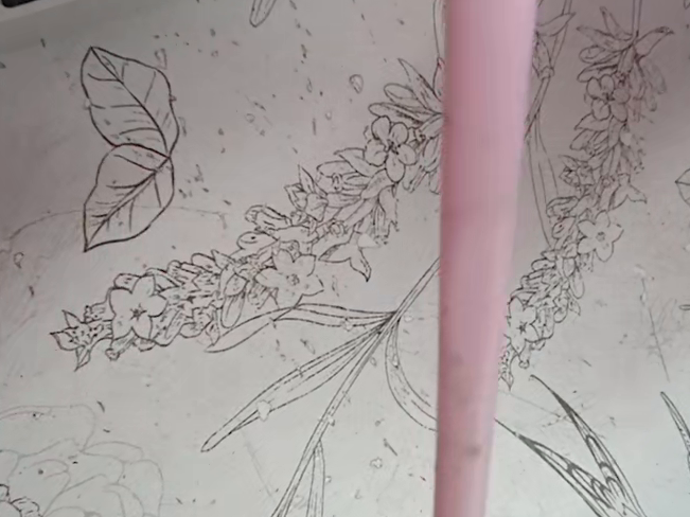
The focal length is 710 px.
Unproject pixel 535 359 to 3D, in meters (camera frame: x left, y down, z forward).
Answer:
(-0.079, 0.039, 0.284)

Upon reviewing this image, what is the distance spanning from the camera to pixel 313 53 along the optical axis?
0.913 ft

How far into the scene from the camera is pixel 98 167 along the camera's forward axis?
0.861ft

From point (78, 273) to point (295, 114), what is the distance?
9.2 cm

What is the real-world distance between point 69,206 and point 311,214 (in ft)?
0.266

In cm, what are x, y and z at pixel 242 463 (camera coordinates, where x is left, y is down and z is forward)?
(3.5, 6.9, 26.2)

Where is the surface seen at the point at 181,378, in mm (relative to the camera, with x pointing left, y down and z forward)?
(55, 40, 261)

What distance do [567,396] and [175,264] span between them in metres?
0.161

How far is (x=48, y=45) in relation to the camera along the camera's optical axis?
26.3cm

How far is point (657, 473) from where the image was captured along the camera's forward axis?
29.0 cm

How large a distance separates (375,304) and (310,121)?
7.0 centimetres

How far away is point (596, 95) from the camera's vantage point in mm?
299

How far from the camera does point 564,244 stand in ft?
0.955

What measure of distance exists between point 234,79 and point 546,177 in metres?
0.129

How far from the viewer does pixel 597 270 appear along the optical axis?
0.961ft

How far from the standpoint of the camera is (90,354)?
10.12 inches

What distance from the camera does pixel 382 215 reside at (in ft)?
0.912

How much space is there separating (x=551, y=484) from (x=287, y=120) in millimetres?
172
